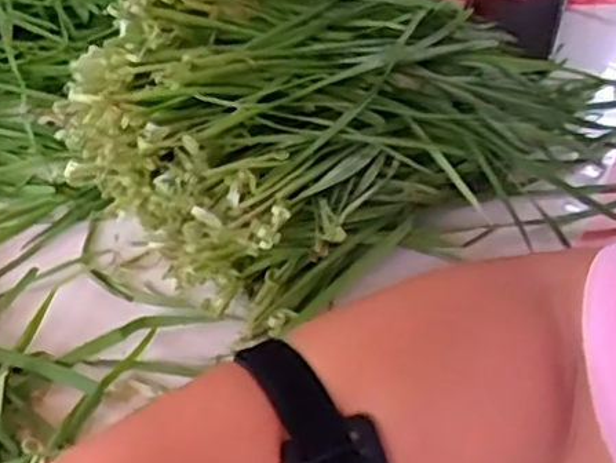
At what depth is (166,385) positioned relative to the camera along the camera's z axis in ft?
1.382

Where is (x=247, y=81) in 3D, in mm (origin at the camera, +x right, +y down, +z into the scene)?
(-33, -81, 462)

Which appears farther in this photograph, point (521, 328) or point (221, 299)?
point (221, 299)

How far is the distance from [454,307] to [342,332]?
0.159 ft

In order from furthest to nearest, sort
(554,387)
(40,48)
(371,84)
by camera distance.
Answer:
1. (40,48)
2. (371,84)
3. (554,387)

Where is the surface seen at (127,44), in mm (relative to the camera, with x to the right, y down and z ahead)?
(-100, -104, 470)

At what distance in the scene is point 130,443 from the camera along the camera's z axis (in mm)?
300

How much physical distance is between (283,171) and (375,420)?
17.3 cm

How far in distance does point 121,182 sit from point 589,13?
1.587ft

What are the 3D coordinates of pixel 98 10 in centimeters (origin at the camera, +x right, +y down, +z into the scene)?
(-16.4, -17.3, 66.0)

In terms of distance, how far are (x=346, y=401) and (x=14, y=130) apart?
0.356 m

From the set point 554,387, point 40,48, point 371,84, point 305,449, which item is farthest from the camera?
point 40,48

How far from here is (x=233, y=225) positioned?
0.432 meters

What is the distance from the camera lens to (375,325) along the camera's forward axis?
0.349m

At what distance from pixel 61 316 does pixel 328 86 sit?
0.637 ft

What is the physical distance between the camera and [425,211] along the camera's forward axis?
50.9 centimetres

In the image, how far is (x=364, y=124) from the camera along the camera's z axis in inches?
19.57

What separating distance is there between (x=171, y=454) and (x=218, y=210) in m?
0.169

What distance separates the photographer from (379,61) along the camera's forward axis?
0.511 m

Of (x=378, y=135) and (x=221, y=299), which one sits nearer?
(x=221, y=299)

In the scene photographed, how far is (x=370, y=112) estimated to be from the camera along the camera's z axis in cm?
49.6

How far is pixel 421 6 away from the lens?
557mm

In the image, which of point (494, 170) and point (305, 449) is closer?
point (305, 449)
